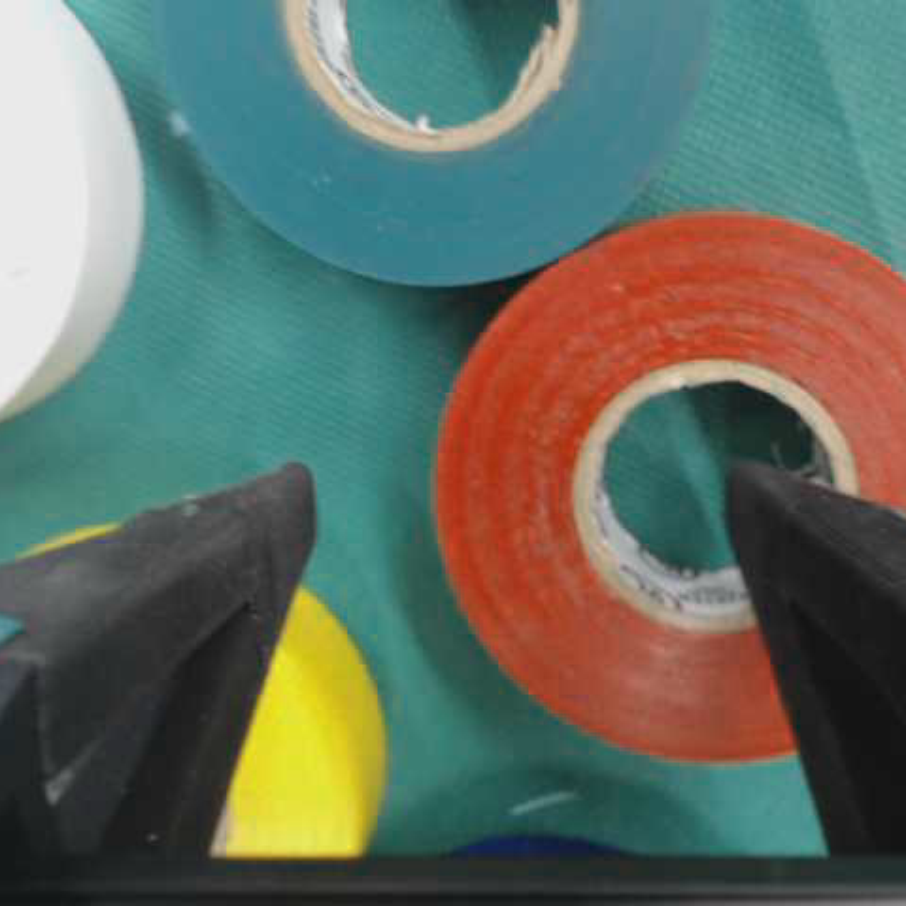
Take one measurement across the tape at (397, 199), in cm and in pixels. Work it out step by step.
Physical span ≈ 6.1 cm
Opposite edges: (199, 142), (667, 142)
Span in pixels = 667 − 199 = 468 px
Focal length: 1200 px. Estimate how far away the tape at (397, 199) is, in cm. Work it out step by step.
Depth = focal length × physical span / span in pixels = 1200 × 6.1 / 468 = 15.6 cm
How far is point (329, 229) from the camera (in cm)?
15.7
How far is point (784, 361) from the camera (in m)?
0.154
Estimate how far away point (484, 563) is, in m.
0.164
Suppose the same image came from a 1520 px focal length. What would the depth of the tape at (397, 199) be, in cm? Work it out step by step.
Depth = focal length × physical span / span in pixels = 1520 × 6.1 / 468 = 19.8 cm
